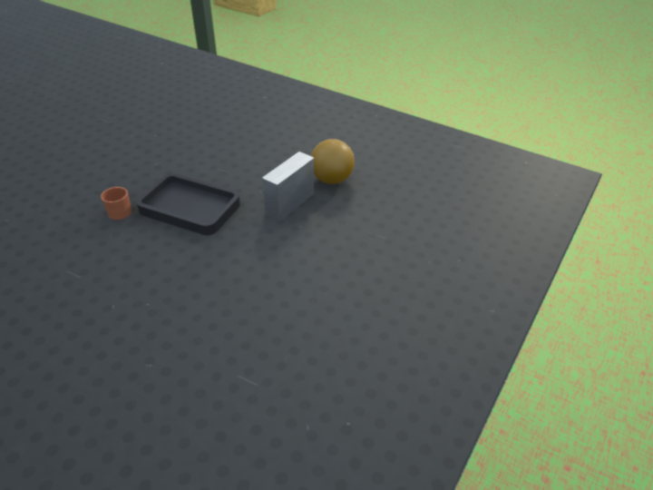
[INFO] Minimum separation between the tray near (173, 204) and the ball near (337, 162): 11.5 cm
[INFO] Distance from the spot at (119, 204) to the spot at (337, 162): 30.9 cm
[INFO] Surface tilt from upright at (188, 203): 90°
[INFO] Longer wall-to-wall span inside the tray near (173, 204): 11.4 cm
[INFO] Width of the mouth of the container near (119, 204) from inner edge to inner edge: 3.2 cm
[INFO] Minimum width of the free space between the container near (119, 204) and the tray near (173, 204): 1.0 cm
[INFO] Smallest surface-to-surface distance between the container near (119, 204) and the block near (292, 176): 18.8 cm
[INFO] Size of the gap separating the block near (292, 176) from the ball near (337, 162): 1.2 cm
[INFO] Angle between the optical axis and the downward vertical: 48°
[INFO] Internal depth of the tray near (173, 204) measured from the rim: 1.1 cm
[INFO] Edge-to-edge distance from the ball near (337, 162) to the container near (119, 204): 26.3 cm
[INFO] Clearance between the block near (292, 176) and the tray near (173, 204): 4.2 cm
